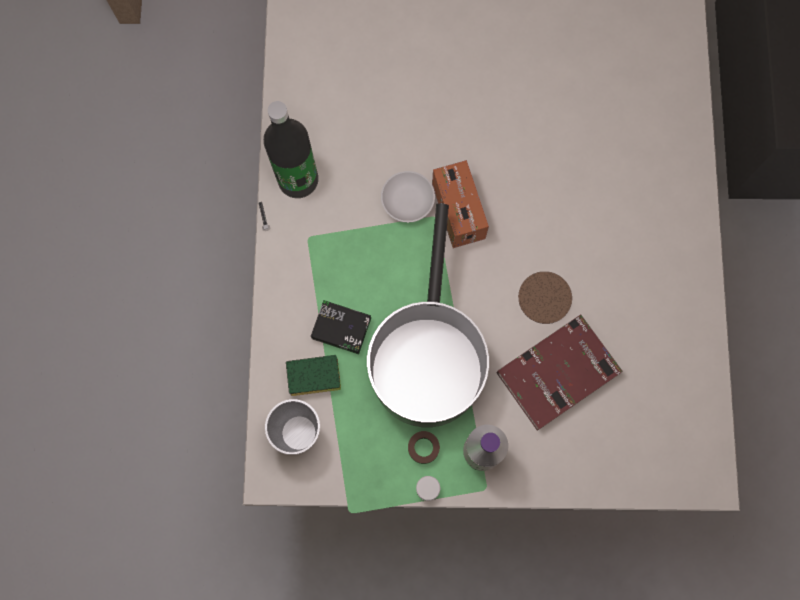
Quick one: depth of the sponge @ (313, 375), in m? Reply in plain English. From the viewpoint of this photo, the sponge @ (313, 375) is 1.69 m away.
For this image, is the coaster @ (545, 297) less than 0.79 m away from the camera? Yes or no? No.
Taking 0.9 m as the threshold, is the spot at (520, 366) beyond it from the camera? Yes or no? Yes.
The bottle @ (485, 447) or the spot at (497, 16), which one's closer? Reply in plain English. Of the spot at (497, 16) and the bottle @ (485, 447), the one in front from the camera's view is the bottle @ (485, 447).
Let me know the depth of the cylinder @ (428, 488). (Unit: m) Reply in plain English. The distance between the lens and the cylinder @ (428, 488) is 1.65 m.
Depth estimate for the spot at (560, 397), please. (Unit: m) Reply in plain English. In this image, the depth of the spot at (560, 397) is roughly 1.68 m.
What's the z-distance of the spot at (62, 318) from the camera, in m? Reply in plain English. Looking through the camera, the spot at (62, 318) is about 2.44 m away.
Depth estimate for the spot at (426, 196), please. (Unit: m) Reply in plain English. The depth of the spot at (426, 196) is 1.79 m.
